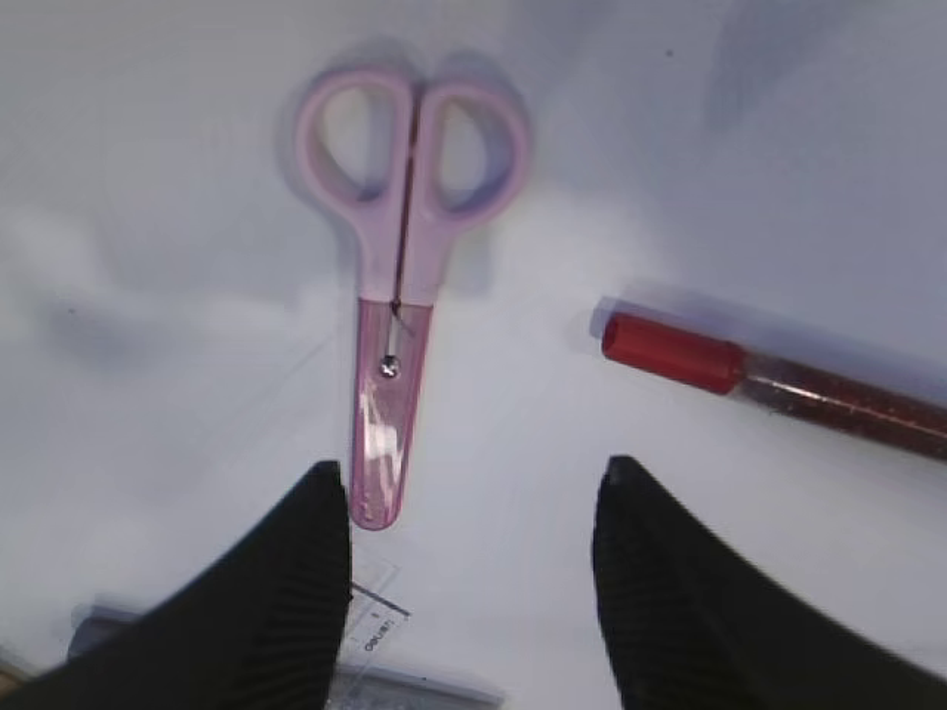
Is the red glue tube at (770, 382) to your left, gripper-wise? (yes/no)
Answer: no
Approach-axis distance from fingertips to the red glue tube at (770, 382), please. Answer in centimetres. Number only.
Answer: 6.2
